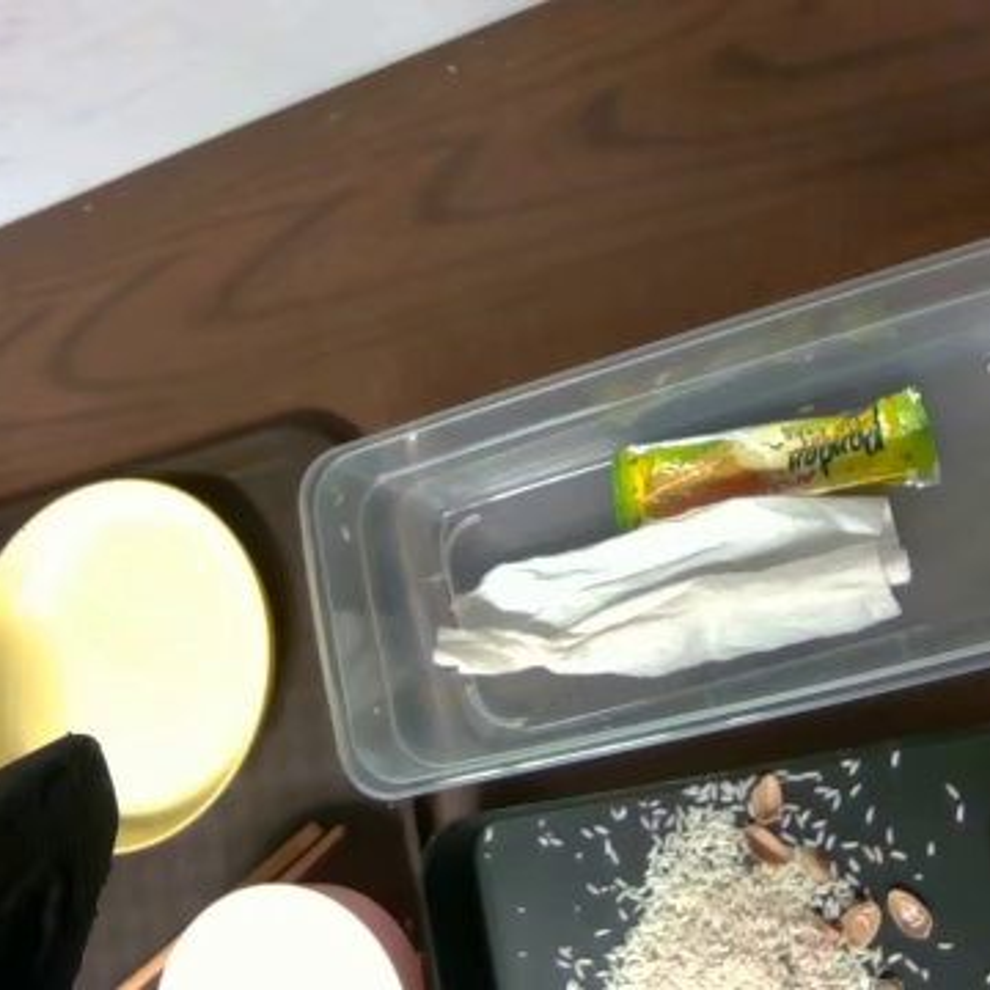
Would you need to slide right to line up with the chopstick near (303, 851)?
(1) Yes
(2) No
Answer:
2
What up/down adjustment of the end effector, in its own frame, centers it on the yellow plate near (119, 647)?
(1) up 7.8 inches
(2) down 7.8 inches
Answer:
2
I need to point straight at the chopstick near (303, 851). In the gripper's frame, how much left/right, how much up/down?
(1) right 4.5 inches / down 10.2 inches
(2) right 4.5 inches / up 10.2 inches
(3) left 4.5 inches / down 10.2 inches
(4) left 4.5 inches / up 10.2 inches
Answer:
3
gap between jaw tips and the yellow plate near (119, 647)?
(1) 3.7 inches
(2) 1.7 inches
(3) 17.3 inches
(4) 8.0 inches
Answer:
3
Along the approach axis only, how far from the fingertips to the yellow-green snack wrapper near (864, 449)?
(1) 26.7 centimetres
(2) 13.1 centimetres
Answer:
1
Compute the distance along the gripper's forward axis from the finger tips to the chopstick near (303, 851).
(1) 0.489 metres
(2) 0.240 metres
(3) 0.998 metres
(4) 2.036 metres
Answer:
2
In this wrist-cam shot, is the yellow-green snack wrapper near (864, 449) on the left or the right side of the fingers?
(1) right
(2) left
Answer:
1
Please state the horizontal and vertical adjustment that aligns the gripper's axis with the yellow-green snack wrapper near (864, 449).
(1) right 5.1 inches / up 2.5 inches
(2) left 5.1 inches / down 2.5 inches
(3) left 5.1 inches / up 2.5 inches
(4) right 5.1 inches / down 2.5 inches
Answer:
4
